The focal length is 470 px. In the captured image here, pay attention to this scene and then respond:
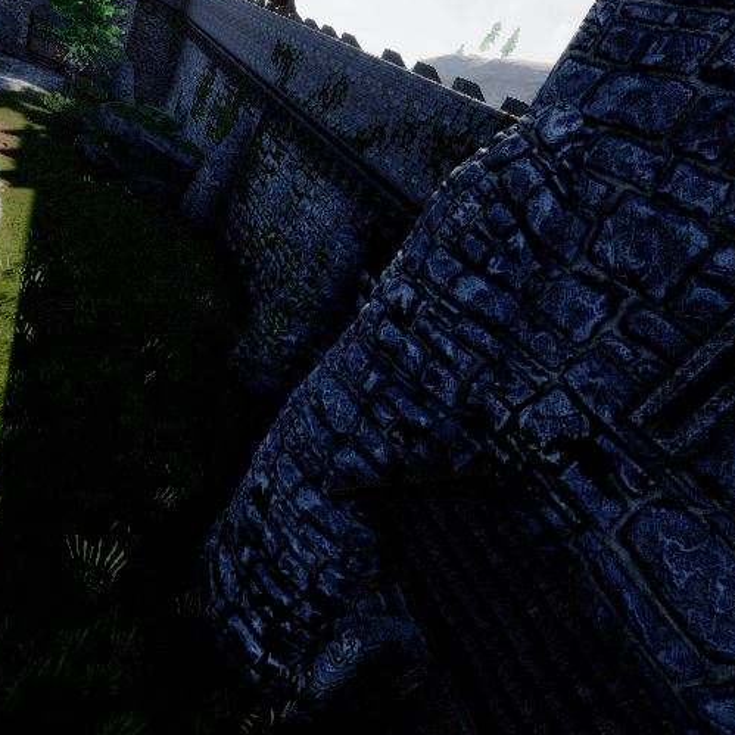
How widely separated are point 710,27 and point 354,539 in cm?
754

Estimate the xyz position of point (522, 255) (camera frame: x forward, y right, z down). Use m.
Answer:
(5.92, 1.88, -1.38)

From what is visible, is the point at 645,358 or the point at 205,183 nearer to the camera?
the point at 645,358

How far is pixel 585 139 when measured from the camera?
567cm

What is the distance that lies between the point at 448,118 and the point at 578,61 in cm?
590

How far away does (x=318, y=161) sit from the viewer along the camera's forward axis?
55.5ft

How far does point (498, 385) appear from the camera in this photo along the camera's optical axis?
6154 mm

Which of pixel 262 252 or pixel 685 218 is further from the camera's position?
pixel 262 252

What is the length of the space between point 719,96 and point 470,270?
9.33 feet

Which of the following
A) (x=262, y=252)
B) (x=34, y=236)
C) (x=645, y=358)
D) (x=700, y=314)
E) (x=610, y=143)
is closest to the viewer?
(x=700, y=314)

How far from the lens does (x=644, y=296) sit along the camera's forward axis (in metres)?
4.96

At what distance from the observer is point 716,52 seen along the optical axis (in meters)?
4.74

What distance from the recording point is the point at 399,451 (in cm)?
688

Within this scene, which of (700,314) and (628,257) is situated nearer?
(700,314)

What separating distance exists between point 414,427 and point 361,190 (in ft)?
32.3

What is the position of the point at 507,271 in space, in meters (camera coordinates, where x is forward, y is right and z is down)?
(6.00, 1.72, -1.19)

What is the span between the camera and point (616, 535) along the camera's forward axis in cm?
488

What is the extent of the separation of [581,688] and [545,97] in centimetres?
660

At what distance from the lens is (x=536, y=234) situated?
5.84 meters

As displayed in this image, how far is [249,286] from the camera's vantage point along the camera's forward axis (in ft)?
67.0

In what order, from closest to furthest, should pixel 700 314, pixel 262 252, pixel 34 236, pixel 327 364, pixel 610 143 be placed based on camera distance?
pixel 700 314 < pixel 610 143 < pixel 327 364 < pixel 34 236 < pixel 262 252

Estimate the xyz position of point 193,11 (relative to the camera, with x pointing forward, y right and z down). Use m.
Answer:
(34.39, -13.28, -27.09)

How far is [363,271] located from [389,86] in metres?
5.25
